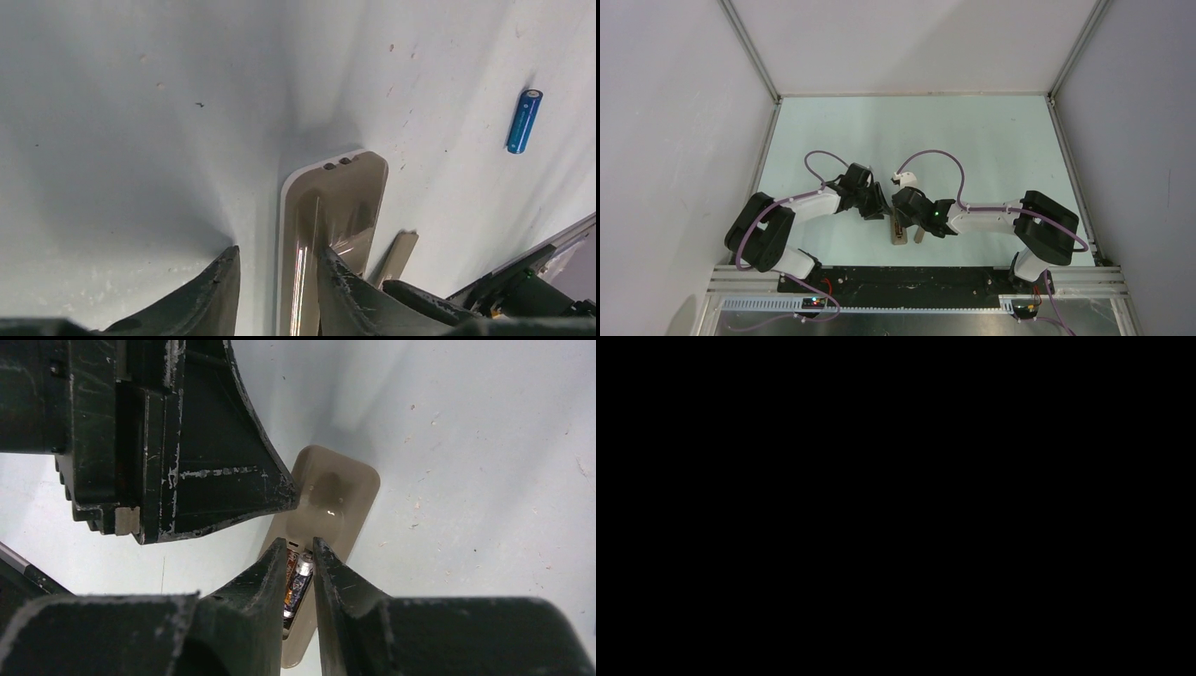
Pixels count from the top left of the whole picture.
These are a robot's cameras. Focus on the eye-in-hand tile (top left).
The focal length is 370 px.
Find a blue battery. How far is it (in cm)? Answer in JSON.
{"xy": [523, 121], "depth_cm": 22.6}
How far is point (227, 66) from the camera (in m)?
0.10
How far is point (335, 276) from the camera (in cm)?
10.9
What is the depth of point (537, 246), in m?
0.47
